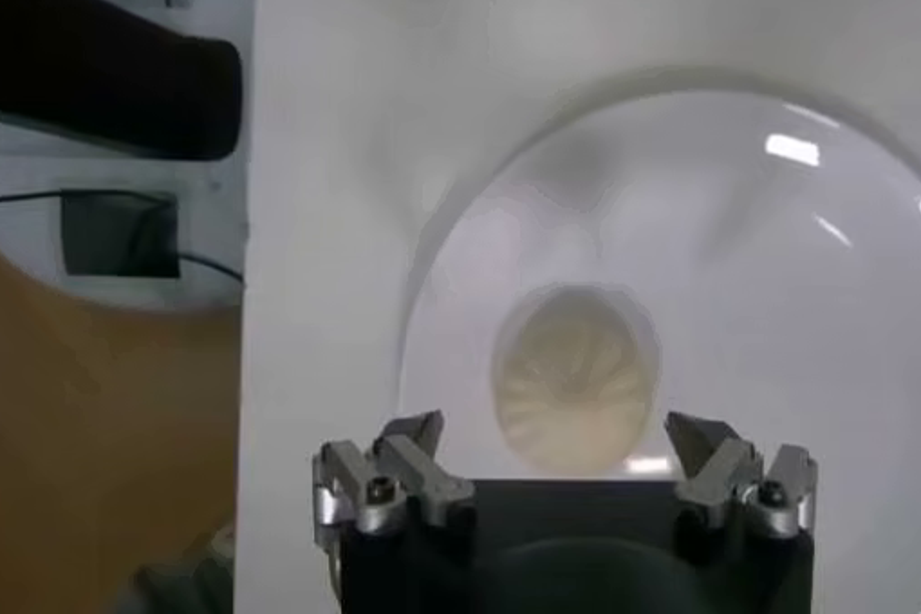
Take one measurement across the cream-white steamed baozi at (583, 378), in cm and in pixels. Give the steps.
Actual span ≈ 9.1 cm
Endpoints: (513, 450), (634, 328)
Span in pixels = √((634 − 513)² + (450 − 328)²) = 172 px
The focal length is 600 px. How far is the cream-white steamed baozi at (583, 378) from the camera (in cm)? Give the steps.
Distance = focal length × actual span ÷ span in pixels = 600 × 9.1 ÷ 172 = 31.7 cm
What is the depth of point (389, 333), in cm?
32.8
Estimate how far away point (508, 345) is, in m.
0.316
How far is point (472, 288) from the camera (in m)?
0.310
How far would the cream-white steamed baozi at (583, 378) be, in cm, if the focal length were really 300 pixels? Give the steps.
Distance = focal length × actual span ÷ span in pixels = 300 × 9.1 ÷ 172 = 15.9 cm
